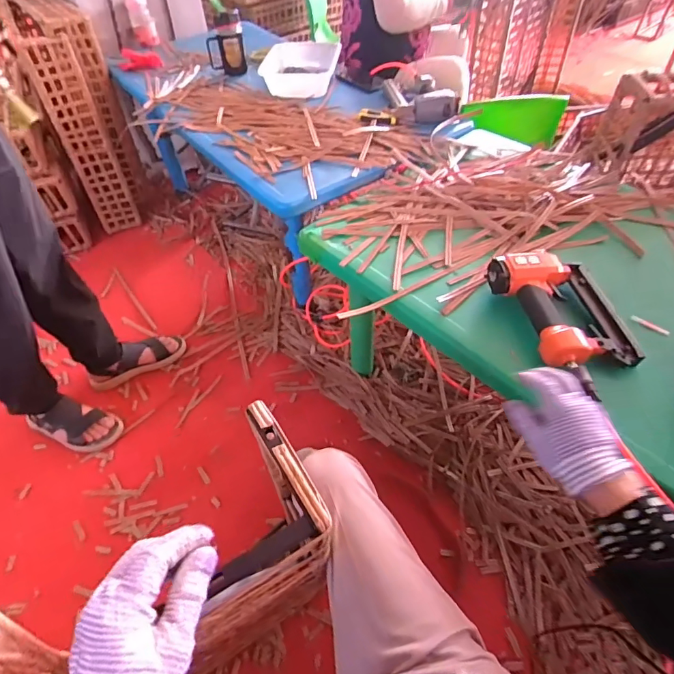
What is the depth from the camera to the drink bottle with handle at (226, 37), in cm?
134.9
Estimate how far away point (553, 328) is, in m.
0.614
